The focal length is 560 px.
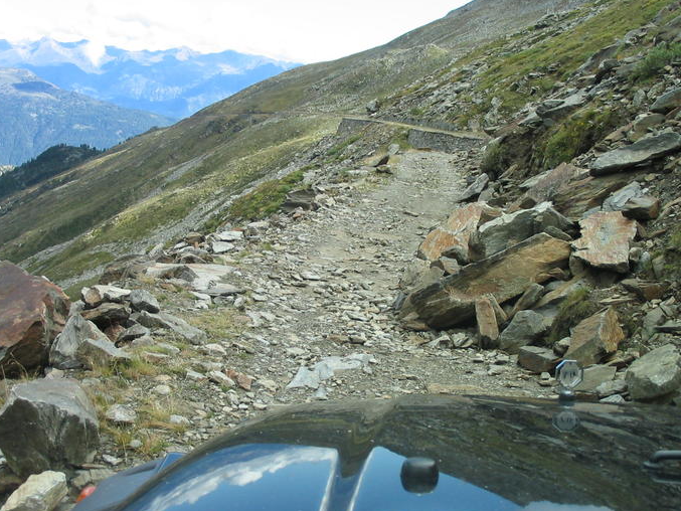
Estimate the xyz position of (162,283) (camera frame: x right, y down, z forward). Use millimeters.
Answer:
(-3560, 552, 11152)

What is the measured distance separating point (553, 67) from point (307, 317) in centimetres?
3560

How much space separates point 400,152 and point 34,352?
2917cm

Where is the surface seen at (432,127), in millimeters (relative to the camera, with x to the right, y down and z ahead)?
(6787, -9532, 42164)

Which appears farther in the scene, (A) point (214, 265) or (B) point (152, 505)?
(A) point (214, 265)

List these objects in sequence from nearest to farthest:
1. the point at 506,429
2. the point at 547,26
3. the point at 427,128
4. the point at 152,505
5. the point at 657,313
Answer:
the point at 152,505
the point at 506,429
the point at 657,313
the point at 427,128
the point at 547,26

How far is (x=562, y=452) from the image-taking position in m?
2.77

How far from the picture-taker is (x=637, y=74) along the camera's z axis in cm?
1805

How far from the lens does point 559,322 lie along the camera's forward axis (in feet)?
29.3

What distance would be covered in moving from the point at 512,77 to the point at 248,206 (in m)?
23.0

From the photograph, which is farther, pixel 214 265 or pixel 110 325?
pixel 214 265

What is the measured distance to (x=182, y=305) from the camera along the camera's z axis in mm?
10256

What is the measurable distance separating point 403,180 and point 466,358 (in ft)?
57.4

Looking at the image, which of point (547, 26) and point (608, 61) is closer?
point (608, 61)

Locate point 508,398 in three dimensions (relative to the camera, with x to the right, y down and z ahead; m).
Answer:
(1.16, 0.99, 3.91)

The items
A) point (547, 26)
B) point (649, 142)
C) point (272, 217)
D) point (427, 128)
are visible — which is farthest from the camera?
point (547, 26)

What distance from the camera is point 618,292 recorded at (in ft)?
29.1

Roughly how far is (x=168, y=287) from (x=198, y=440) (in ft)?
17.7

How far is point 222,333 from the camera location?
913 cm

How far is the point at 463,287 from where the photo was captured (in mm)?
10583

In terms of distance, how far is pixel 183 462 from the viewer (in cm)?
289

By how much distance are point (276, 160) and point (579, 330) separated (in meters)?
60.9

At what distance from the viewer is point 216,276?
40.0 ft
